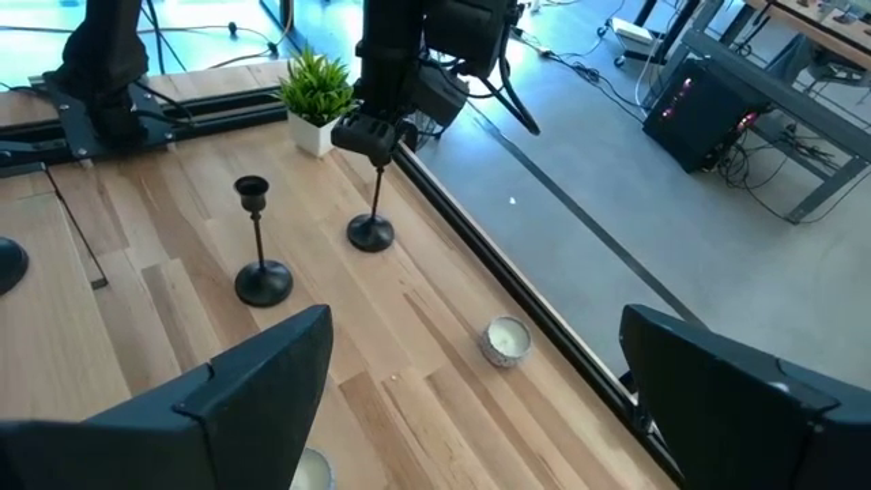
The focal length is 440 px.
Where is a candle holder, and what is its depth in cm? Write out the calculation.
Location: (506, 338)
Edge pixels: (488, 360), (523, 324)
Size in the image = sqrt((523 - 488)^2 + (360 - 324)^2) = 50 px
Physical size ≈ 6.7 cm
Distance = focal length * physical size / size in the image = 440 * 6.7 / 50 = 59.0 cm
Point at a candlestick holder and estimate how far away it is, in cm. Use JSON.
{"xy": [370, 229], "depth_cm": 64.5}
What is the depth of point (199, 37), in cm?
239.0
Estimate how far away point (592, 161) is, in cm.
255.3
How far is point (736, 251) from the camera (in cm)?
235.0
